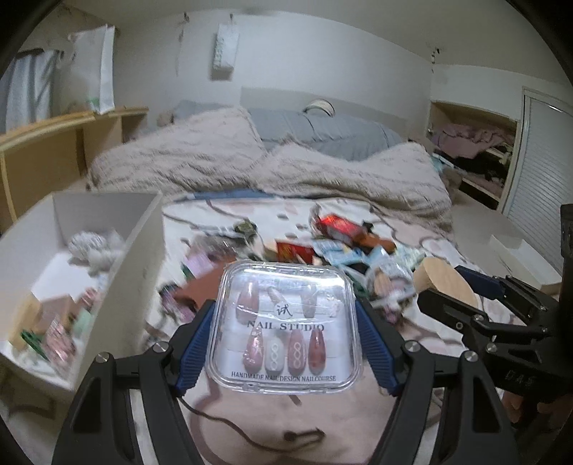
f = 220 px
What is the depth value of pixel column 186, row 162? 23.3in
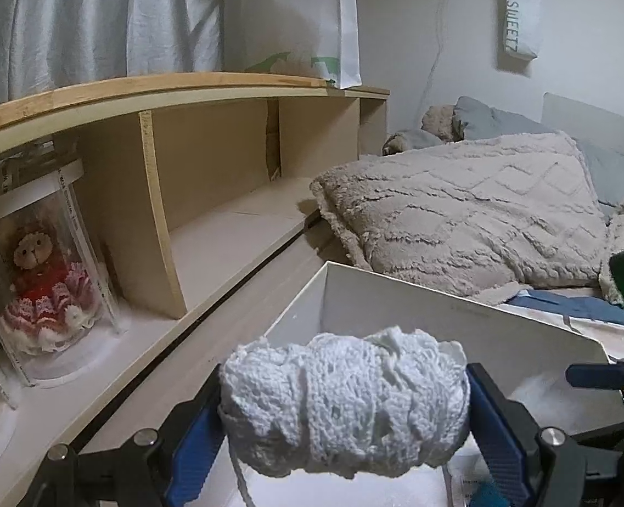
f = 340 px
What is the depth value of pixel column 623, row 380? 5.1in
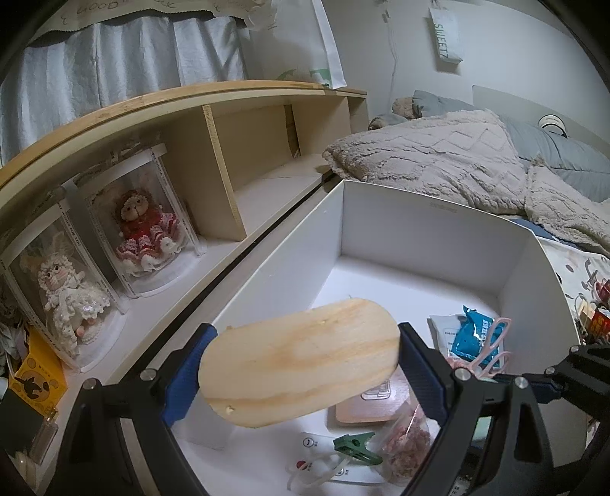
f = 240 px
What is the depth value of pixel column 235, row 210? 14.9in
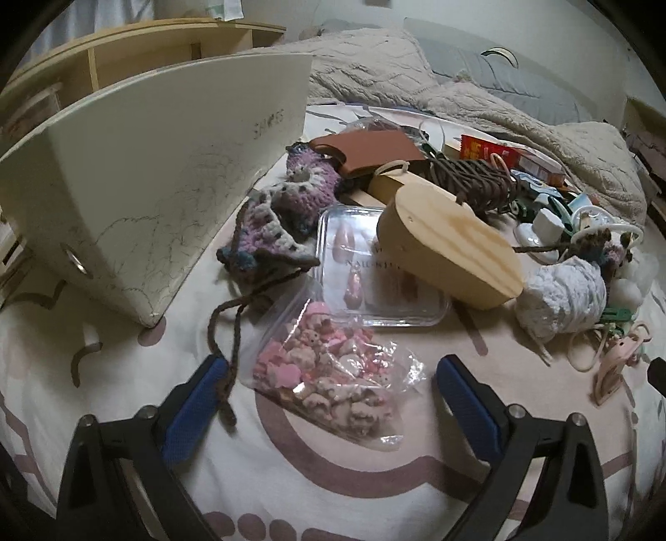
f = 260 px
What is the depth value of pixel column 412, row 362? 4.4in
